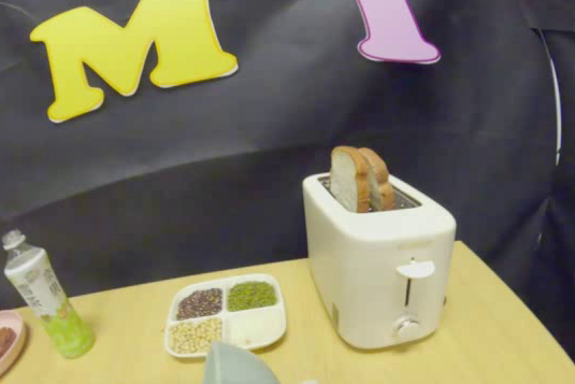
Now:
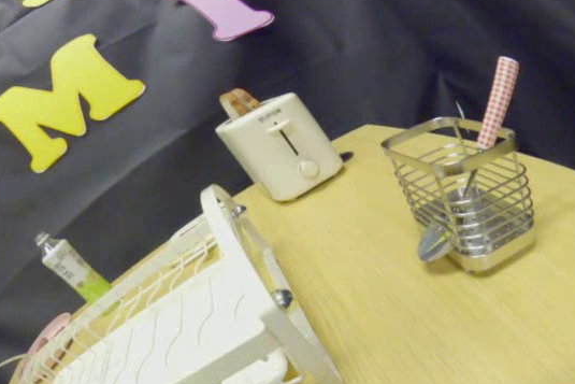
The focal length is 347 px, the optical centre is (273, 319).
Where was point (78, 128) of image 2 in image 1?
[128, 86]
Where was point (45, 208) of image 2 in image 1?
[41, 168]
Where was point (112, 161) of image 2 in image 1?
[147, 146]
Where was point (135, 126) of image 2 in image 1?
[197, 113]
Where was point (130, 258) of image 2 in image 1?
[116, 275]
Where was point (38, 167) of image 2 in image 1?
[56, 114]
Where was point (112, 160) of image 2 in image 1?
[147, 145]
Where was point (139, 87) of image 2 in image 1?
[229, 66]
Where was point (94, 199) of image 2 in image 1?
[102, 184]
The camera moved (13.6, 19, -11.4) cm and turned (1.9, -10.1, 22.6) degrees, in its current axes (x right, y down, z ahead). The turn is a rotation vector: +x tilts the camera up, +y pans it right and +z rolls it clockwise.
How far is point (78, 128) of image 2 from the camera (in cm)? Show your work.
In image 1: (128, 86)
Lens distortion: too large to triangulate
Depth ≈ 59.0 cm
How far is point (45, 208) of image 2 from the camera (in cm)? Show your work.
In image 1: (41, 168)
Lens distortion: too large to triangulate
Depth ≈ 67.7 cm
